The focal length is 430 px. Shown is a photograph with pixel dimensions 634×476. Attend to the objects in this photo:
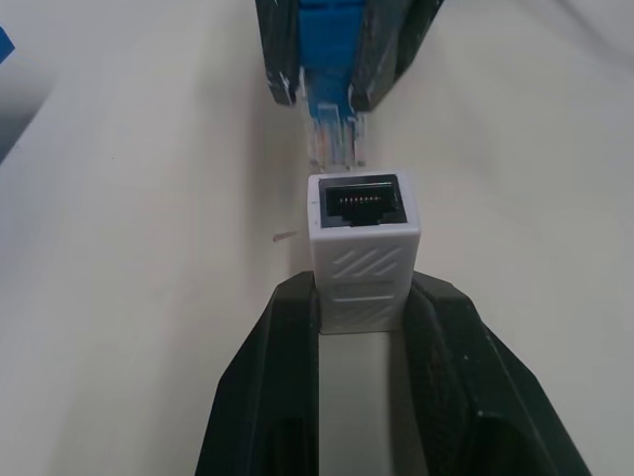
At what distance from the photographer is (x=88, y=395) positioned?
0.315 feet

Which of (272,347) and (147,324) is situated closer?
(272,347)

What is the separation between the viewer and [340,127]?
103mm

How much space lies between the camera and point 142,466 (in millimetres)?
86

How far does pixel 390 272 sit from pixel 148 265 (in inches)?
2.75

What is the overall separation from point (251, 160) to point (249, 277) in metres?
0.048

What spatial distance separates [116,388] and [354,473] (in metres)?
0.056

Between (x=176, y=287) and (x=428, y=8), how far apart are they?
0.090 meters

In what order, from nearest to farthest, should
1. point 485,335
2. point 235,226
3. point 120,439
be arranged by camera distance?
point 485,335 < point 120,439 < point 235,226

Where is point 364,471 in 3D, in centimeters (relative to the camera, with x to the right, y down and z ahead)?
(0.9, 4.5, 8.1)

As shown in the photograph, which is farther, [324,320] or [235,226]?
[235,226]

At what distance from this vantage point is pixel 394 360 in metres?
0.096

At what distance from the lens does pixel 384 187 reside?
8.4cm

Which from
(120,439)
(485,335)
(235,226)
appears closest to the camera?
(485,335)

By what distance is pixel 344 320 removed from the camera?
0.311 feet

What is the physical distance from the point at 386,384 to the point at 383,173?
4.6cm

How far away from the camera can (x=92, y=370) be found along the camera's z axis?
100 mm

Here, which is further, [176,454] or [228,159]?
[228,159]

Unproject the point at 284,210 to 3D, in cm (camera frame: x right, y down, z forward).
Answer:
(-1.0, -0.8, 12.9)

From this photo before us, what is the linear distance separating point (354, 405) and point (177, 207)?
0.080 metres

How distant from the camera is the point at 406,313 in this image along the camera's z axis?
0.089 m

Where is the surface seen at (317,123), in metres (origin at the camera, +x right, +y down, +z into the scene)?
(0.000, -0.028, 0.103)

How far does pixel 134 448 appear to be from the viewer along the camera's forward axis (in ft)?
0.291
